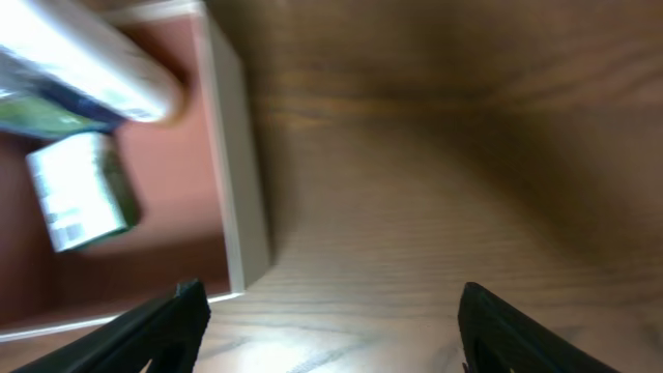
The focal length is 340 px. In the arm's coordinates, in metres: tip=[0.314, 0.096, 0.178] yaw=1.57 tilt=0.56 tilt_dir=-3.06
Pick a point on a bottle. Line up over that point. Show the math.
Bottle: at (56, 36)
Going straight down, the gripper lands at: (340, 255)
Gap right in the picture ≈ -0.132 m
Gap up in the picture ≈ 0.111 m
Picture right, in the arm's axes = (cos(yaw), sin(yaw)) = (cos(1.57), sin(1.57)) = (0.001, 1.000)
Picture up, in the arm's axes = (-sin(yaw), cos(yaw)) = (-1.000, 0.001)
Move = gap right × picture right + gap up × picture up = -0.132 × (0.001, 1.000) + 0.111 × (-1.000, 0.001) = (-0.111, -0.132) m
Goal = tip + move = (0.314, 0.096) + (-0.111, -0.132) = (0.203, -0.036) m
Length of the move = √((-0.111)² + (-0.132)²) = 0.172 m
Lined up already (within 0.02 m)? 0.172 ≥ 0.02, so no
